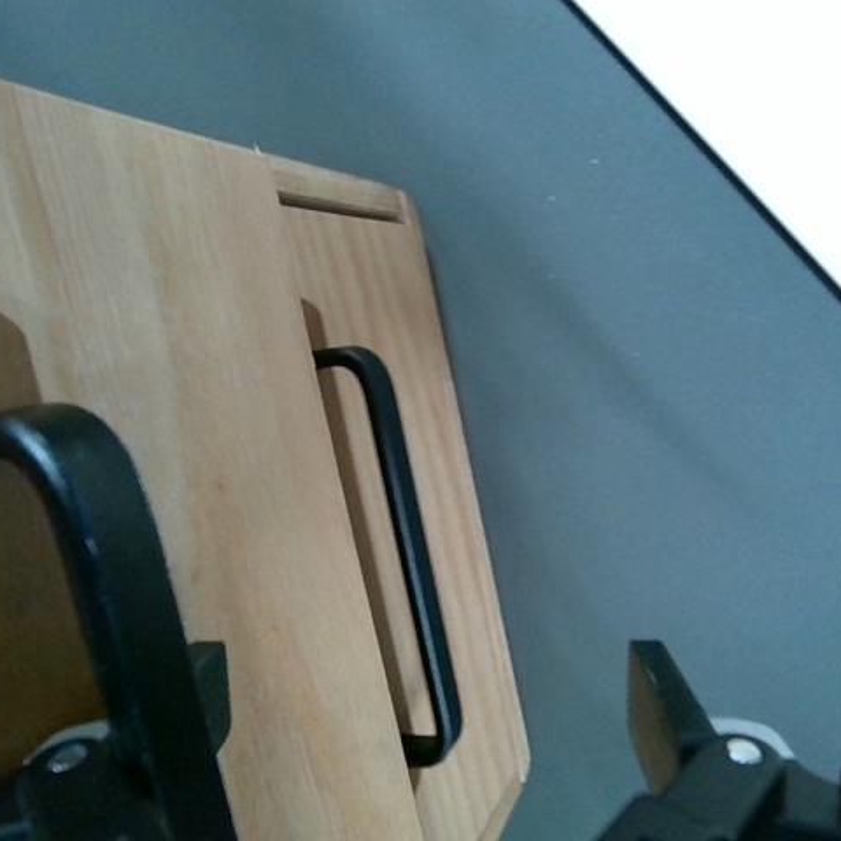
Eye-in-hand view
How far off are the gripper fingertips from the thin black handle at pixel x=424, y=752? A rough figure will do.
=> Approximately 14 cm
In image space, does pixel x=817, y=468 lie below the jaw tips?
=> No
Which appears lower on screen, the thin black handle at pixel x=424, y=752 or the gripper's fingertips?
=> The thin black handle at pixel x=424, y=752
